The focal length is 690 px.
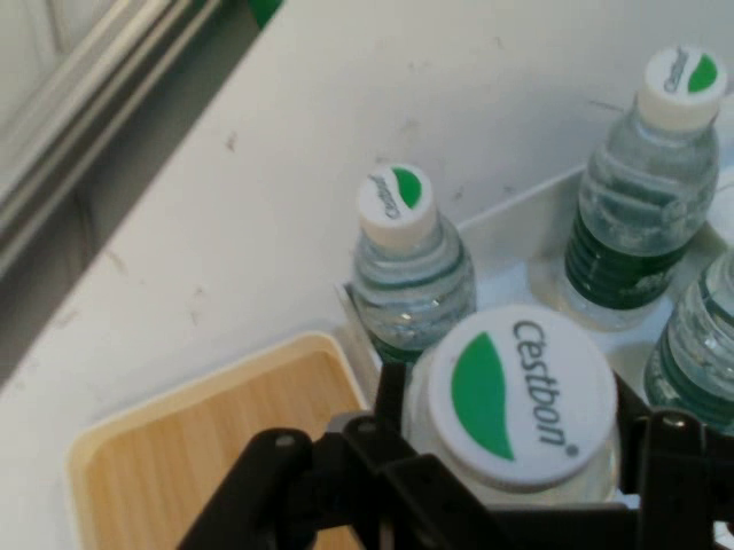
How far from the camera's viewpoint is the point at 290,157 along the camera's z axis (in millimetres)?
541

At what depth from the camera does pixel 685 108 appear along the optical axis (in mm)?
276

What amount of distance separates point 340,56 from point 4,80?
303 mm

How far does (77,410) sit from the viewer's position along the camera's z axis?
468mm

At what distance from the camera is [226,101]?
58.2 centimetres

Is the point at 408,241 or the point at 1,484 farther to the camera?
the point at 1,484

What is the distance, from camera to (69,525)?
16.97 inches

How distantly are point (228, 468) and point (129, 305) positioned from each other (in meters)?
0.149

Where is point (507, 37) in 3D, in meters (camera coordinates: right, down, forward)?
(0.113, -0.192, 0.564)

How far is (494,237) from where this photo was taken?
0.415 metres

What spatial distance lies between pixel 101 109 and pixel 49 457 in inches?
12.84

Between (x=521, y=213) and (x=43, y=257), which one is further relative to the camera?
(x=43, y=257)

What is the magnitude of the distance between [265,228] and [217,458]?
170 mm

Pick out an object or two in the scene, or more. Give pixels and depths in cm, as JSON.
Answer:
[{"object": "white-and-green cap", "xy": [501, 395], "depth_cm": 14.7}]

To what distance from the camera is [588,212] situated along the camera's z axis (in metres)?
0.348

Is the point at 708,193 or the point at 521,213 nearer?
the point at 708,193

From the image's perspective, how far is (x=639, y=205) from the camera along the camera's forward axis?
0.323 metres

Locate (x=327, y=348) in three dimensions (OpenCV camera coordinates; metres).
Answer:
(-0.026, 0.048, 0.447)
